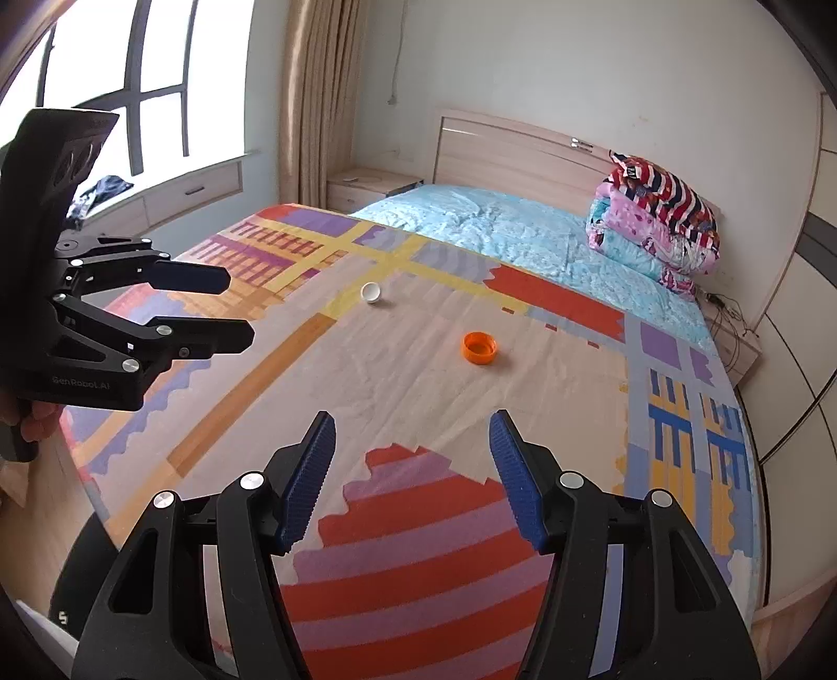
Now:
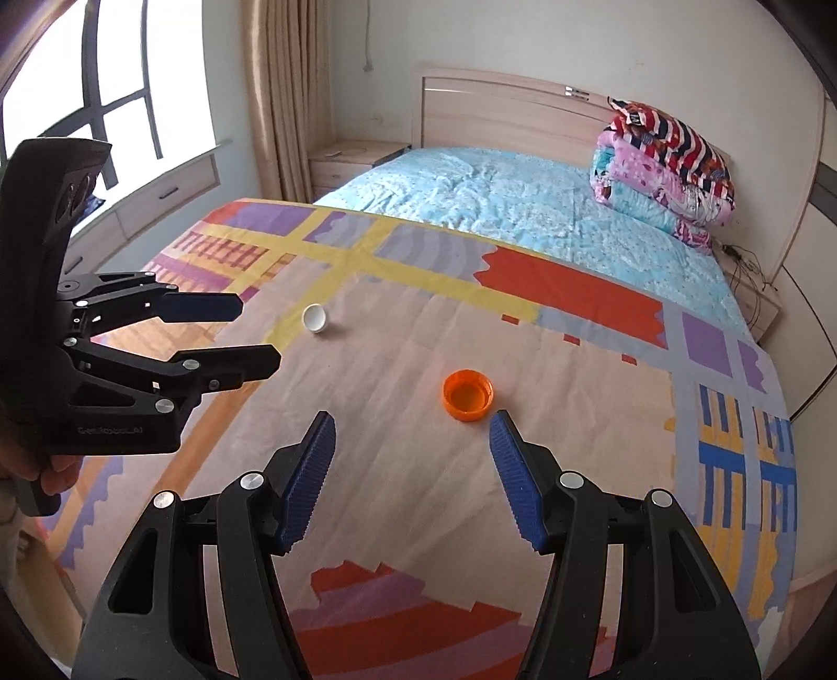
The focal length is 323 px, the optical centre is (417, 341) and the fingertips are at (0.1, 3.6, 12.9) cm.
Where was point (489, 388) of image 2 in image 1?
[493, 345]
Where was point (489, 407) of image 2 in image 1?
[493, 355]
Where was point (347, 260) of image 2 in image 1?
[390, 260]
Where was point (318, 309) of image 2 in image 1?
[374, 286]
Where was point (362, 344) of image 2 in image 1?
[404, 314]
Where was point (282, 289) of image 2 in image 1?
[340, 273]
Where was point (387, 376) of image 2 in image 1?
[423, 334]
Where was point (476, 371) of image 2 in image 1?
[485, 333]
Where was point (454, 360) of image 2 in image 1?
[470, 327]
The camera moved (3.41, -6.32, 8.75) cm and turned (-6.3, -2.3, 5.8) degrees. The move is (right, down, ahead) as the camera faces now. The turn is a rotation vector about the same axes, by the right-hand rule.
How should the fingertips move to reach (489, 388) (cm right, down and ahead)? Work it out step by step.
Same point in image 1: (493, 345)
Lens distortion: small
With the camera's turn undone = (493, 345) rotated by (6.3, 2.3, -5.8) degrees = (506, 301)
Shift in y = 301 - 388 = -87 px
Pixels from centre = 301 - 341 = -40 px
Depth = (focal length * move down - pixels from centre * move ahead) / shift = (323 * (-6.32) - (-40) * 8.75) / (-87) = (-2041.36 - (-350)) / (-87) = -1691.36 / (-87) = 19.4 cm
Right of the camera = (x - centre x) * depth / focal length = (489 - 417) * 19.4 / 323 = 4.3 cm
Down from the camera = (y - centre y) * depth / focal length = (388 - 341) * 19.4 / 323 = 2.8 cm
Offset = (right, down, depth) - fingertips = (4.3, 2.8, 19.4) - (0.1, 3.6, 12.9) = (4.2, -0.8, 6.5) cm
Between the fingers? no
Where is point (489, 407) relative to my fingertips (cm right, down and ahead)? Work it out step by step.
Same point in image 1: (493, 355)
Lens distortion: small
With the camera's turn undone = (493, 355) rotated by (6.3, 2.3, -5.8) degrees = (506, 311)
Shift in y = 311 - 407 = -96 px
Pixels from centre = 311 - 341 = -30 px
Depth = (focal length * move down - pixels from centre * move ahead) / shift = (323 * (-6.32) - (-30) * 8.75) / (-96) = (-2041.36 - (-262.5)) / (-96) = -1778.86 / (-96) = 18.5 cm
Right of the camera = (x - centre x) * depth / focal length = (489 - 417) * 18.5 / 323 = 4.1 cm
Down from the camera = (y - centre y) * depth / focal length = (407 - 341) * 18.5 / 323 = 3.8 cm
Offset = (right, down, depth) - fingertips = (4.1, 3.8, 18.5) - (0.1, 3.6, 12.9) = (4.0, 0.2, 5.6) cm
Between the fingers? no
